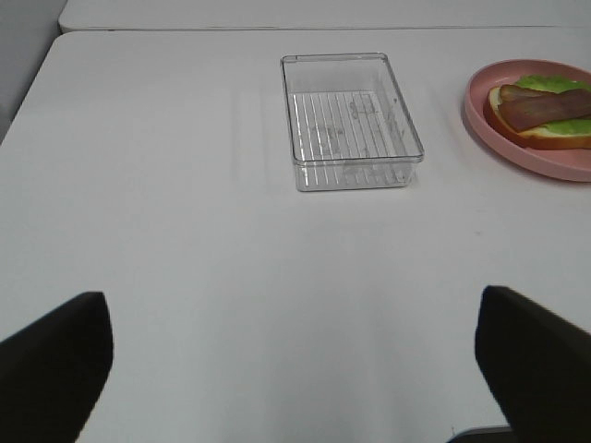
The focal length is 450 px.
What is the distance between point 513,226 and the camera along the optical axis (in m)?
0.46

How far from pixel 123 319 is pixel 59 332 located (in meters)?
0.31

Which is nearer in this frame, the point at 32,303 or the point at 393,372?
the point at 393,372

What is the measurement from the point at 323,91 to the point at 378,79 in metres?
0.07

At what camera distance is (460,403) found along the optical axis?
0.34 meters

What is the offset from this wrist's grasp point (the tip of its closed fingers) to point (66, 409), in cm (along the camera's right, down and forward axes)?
(-4.9, 1.3, -2.2)

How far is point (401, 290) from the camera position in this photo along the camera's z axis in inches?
16.08

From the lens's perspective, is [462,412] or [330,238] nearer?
[462,412]

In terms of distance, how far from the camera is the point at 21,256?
0.42 metres

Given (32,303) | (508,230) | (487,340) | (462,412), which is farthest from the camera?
(508,230)

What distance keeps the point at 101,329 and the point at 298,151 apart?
1.389ft

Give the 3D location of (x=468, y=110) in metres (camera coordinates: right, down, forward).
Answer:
(0.213, -0.111, 0.557)

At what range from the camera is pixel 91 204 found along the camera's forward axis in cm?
46.6

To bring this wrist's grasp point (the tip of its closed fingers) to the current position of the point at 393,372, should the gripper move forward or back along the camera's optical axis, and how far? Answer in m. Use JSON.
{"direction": "forward", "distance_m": 0.238}

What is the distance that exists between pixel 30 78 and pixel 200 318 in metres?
0.44

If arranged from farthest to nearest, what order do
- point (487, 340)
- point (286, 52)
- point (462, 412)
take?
1. point (286, 52)
2. point (462, 412)
3. point (487, 340)

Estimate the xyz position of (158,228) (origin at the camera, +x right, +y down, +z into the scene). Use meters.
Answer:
(-0.132, 0.027, 0.448)

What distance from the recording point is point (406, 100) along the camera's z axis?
1.949 feet

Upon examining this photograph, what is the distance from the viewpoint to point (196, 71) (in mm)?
623

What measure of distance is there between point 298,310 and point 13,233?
283 millimetres

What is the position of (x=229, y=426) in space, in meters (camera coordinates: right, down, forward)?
(-0.046, 0.162, 0.330)

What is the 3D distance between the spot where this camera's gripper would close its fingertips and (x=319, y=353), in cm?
26.4

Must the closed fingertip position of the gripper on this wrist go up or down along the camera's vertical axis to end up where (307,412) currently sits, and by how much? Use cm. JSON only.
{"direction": "down", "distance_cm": 12.3}

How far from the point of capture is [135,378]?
1.154ft

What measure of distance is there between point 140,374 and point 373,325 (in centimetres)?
19.0

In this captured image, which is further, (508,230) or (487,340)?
(508,230)

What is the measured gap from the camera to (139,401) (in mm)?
340
